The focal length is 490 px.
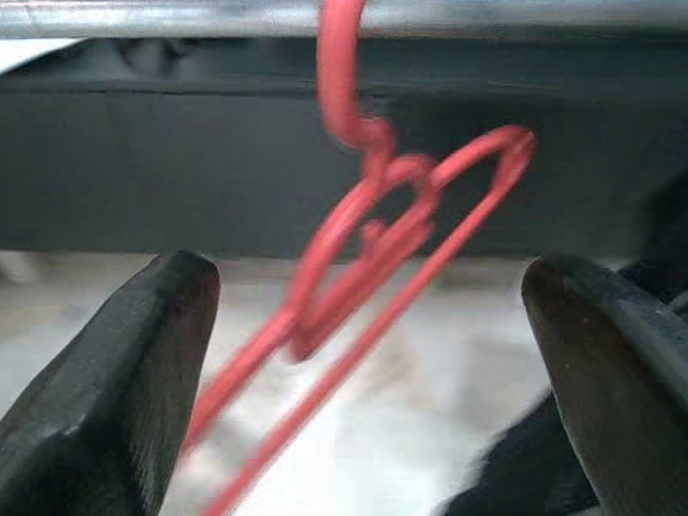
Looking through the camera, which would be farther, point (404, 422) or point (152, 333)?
point (404, 422)

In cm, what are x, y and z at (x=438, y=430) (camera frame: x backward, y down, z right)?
(-86.9, 31.0, 16.9)

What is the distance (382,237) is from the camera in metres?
0.204

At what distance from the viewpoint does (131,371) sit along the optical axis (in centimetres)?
6.0

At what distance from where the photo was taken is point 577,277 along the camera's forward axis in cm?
8.5

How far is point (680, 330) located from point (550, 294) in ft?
0.080

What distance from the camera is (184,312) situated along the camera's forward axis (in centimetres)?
7.7

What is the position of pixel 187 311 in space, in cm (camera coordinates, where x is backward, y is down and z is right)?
(-7.9, 0.9, -2.6)

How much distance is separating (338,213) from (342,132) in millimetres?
39

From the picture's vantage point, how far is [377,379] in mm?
928

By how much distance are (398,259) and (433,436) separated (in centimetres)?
73.7

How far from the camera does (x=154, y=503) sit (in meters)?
0.069

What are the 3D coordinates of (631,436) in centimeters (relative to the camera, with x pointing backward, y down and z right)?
(-6.8, 2.5, 4.0)

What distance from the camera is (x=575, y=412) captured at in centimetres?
8.2

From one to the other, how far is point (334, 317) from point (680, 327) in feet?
0.450

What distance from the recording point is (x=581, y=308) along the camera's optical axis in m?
0.079

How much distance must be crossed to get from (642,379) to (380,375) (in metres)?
0.892

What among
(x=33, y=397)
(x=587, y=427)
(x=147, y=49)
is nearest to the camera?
(x=33, y=397)

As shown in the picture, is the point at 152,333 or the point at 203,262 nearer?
the point at 152,333

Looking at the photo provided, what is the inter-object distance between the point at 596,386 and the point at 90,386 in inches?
2.85

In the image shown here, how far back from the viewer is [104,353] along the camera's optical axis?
61 mm

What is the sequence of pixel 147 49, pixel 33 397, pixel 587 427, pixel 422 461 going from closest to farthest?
1. pixel 33 397
2. pixel 587 427
3. pixel 147 49
4. pixel 422 461

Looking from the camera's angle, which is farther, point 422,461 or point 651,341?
point 422,461
